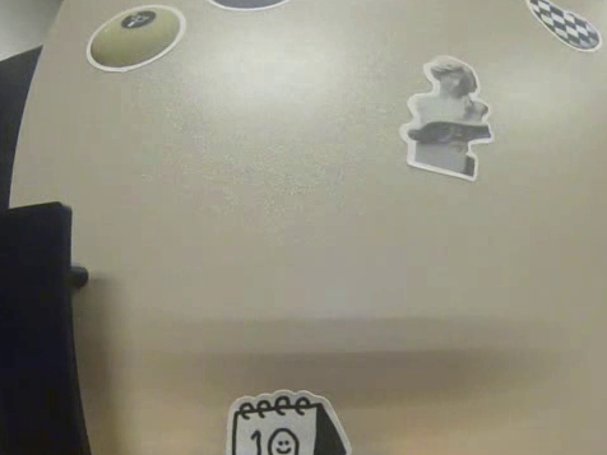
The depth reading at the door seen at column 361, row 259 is 0.140 meters.
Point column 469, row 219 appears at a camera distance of 0.146 meters.
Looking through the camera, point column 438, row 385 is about 0.132 meters away.
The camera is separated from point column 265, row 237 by 0.141 meters.
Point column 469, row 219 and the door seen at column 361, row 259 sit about 0.046 meters from each other.
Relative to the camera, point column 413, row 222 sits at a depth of 0.145 meters.
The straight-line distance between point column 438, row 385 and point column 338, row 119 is 0.119 meters.
